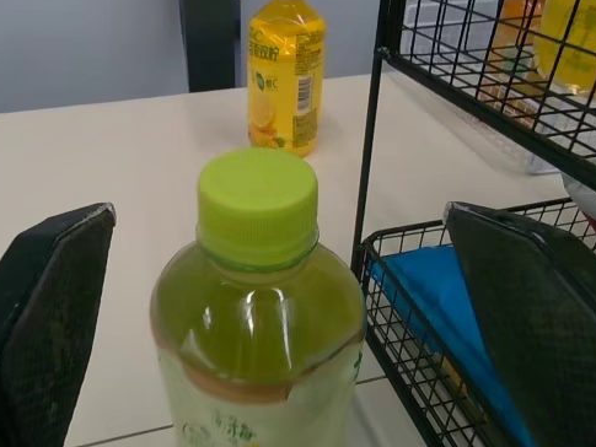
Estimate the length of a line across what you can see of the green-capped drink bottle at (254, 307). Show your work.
Actual size ≈ 6.2 cm
Opposite edges: (150, 307), (364, 307)
Size in the image = 364 − 150 = 214 px
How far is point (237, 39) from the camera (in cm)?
69.7
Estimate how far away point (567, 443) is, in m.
0.07
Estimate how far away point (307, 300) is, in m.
0.12
